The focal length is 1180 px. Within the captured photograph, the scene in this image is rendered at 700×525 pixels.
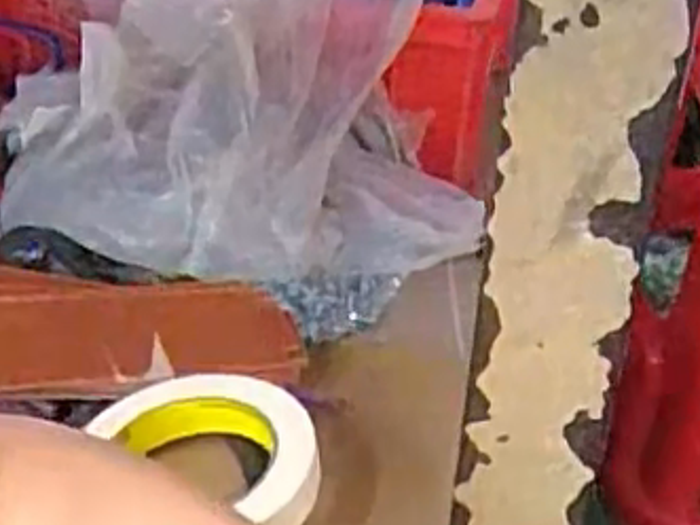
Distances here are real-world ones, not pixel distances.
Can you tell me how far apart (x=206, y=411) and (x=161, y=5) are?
28.6cm

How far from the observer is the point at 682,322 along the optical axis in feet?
3.161

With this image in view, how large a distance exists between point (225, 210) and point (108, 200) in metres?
0.066

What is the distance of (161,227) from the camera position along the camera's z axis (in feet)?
2.125

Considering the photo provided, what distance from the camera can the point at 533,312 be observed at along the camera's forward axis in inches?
12.18

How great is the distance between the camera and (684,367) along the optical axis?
37.80 inches

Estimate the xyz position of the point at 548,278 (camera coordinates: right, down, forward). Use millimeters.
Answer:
(52, 4, 304)

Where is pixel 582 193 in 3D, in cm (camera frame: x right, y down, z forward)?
(5.7, -1.7, 28.7)

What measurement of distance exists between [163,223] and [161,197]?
19mm

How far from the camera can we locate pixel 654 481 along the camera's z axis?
1.004 metres

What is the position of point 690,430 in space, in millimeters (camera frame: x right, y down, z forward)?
(282, 139, 969)

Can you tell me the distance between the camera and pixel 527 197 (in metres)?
0.291

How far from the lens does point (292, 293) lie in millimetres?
658

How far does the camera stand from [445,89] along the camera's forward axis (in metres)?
0.771

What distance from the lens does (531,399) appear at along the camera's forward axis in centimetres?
32.5

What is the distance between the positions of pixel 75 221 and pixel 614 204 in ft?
1.408

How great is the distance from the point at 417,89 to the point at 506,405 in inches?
18.67

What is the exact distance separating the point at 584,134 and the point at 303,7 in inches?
18.75
